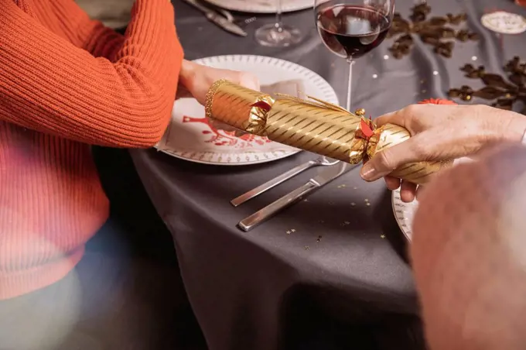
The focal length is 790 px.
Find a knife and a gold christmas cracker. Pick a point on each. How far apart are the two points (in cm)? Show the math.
Knife: at (295, 196), depth ≈ 103.9 cm
Gold christmas cracker: at (312, 126), depth ≈ 96.6 cm
Gap in the image plane ≈ 8.9 cm
Depth gap = 103.9 - 96.6 = 7.3 cm
Straight-line distance = √(gap in the image plane² + depth gap²) = √(8.9² + 7.3²) = 11.5 cm
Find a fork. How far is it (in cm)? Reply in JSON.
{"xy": [282, 179], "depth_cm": 106.8}
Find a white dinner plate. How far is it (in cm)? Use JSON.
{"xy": [222, 142], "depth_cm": 113.8}
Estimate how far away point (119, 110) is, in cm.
105.9
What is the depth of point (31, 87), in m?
0.993
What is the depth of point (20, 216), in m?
1.132
